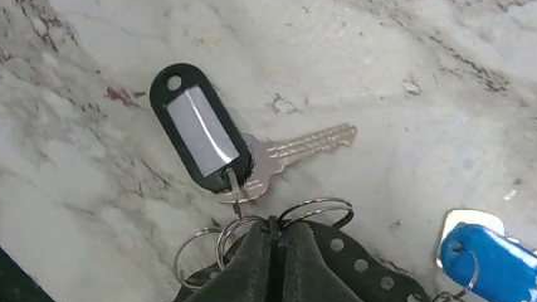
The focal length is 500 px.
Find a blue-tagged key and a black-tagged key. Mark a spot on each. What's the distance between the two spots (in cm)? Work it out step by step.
Blue-tagged key: pixel (509, 271), depth: about 16.7 cm
Black-tagged key: pixel (199, 134), depth: about 17.3 cm
Gap across the image: about 11.7 cm
Depth gap = 17.3 - 16.7 = 0.6 cm
Distance = sqrt(gap across the image^2 + depth gap^2) = sqrt(11.7^2 + 0.6^2) = 11.7 cm
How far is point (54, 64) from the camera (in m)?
0.178
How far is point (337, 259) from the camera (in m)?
0.162
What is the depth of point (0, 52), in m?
0.180
